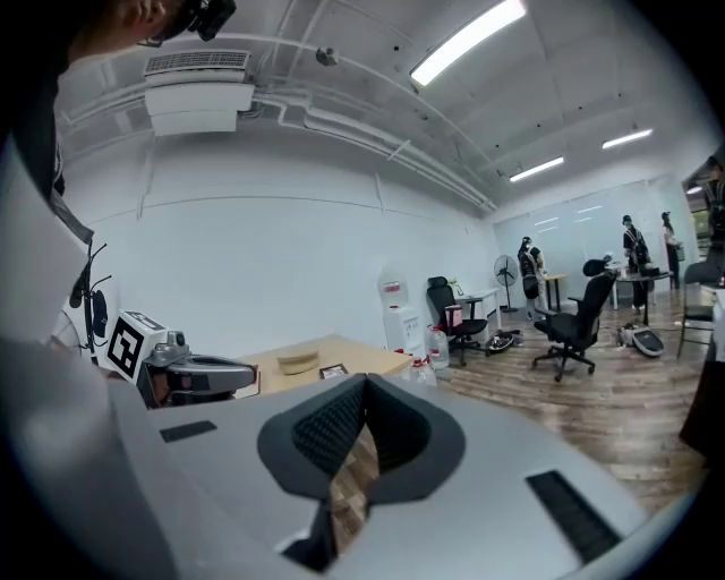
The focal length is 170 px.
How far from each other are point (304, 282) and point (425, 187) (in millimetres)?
2808

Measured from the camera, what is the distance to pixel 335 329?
5.286 feet

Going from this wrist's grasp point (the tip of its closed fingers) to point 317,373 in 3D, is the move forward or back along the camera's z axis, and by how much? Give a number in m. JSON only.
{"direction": "forward", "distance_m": 0.629}

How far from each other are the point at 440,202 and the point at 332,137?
226.4 cm

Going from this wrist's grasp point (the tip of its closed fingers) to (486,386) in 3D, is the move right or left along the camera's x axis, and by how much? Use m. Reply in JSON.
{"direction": "right", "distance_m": 1.174}

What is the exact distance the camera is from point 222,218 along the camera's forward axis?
1146 mm

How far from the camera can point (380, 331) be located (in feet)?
6.165

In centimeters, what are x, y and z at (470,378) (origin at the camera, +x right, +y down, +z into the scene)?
(112.3, 95.9, 154.6)

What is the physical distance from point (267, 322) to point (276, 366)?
1.789ft

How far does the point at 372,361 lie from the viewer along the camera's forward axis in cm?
78.6

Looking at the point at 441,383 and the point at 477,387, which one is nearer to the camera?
the point at 477,387

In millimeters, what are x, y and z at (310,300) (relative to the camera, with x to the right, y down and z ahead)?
(-506, 99, 1515)

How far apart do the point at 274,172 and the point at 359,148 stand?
137.6 centimetres

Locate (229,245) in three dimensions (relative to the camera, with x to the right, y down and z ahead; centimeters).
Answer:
(-114.0, -37.3, 117.3)

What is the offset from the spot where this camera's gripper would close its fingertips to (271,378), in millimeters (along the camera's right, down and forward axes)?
(-456, 381, 608)

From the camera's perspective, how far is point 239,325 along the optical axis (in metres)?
1.168

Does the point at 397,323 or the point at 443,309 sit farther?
the point at 443,309

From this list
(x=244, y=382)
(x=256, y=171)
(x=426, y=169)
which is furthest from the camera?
(x=426, y=169)

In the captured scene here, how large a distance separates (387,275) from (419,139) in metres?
2.422

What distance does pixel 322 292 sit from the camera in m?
1.583

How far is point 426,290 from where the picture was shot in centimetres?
239.1

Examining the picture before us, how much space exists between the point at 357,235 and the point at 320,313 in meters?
0.955

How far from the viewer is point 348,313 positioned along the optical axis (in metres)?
1.703

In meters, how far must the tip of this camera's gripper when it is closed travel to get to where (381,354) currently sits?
0.825

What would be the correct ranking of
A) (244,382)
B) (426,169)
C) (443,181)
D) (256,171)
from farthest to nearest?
(443,181), (426,169), (256,171), (244,382)

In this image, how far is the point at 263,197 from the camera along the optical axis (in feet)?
4.438

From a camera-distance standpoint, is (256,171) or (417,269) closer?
(256,171)
